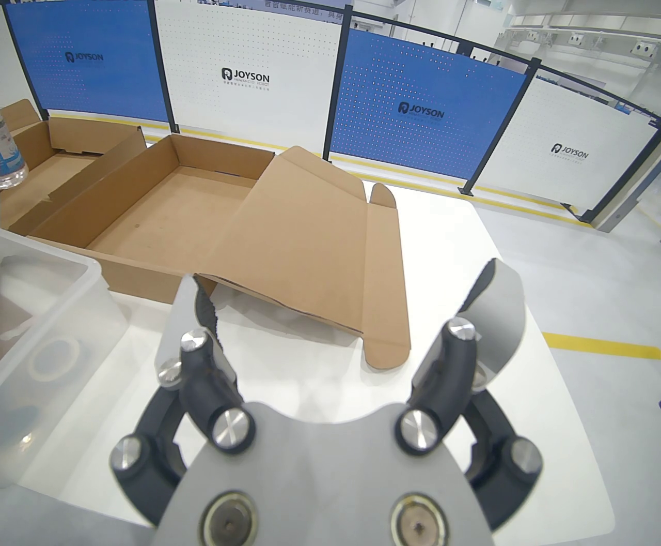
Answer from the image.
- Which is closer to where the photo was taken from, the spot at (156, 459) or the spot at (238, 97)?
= spot at (156, 459)
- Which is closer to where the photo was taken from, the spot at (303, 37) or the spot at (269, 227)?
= spot at (269, 227)
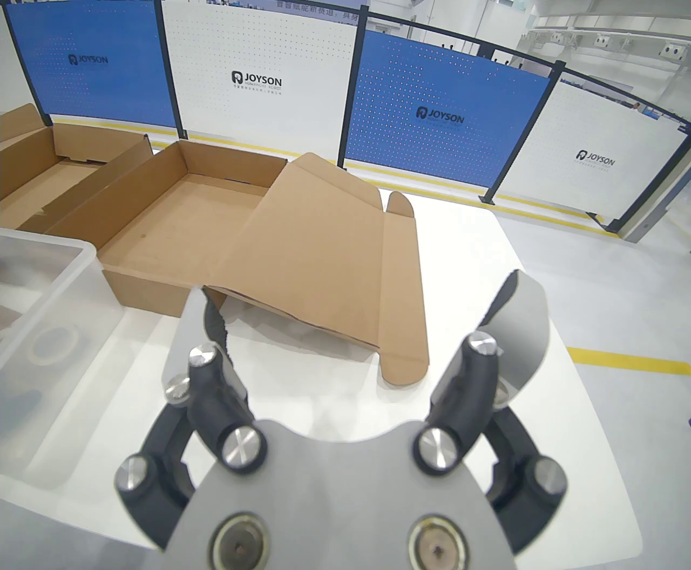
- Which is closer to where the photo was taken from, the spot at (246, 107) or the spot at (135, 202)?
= spot at (135, 202)
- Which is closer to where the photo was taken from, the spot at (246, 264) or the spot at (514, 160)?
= spot at (246, 264)
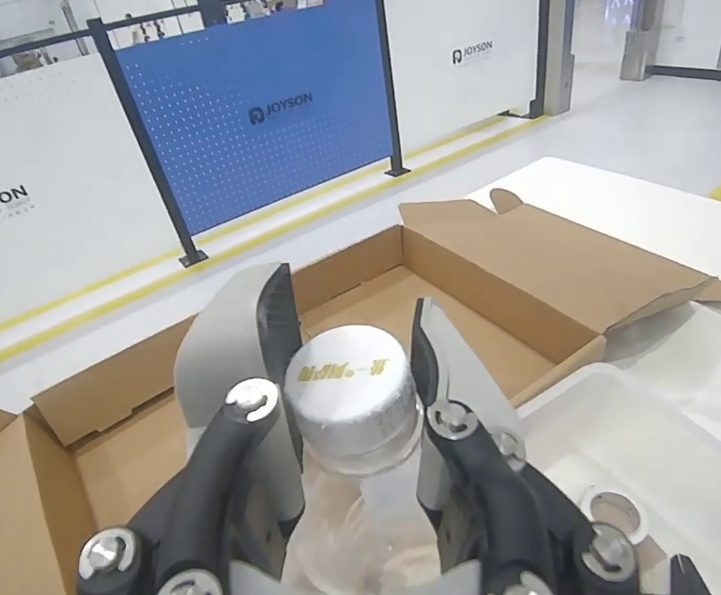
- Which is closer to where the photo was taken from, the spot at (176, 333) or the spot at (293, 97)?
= spot at (176, 333)
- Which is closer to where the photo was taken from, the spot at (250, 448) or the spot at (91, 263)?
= spot at (250, 448)
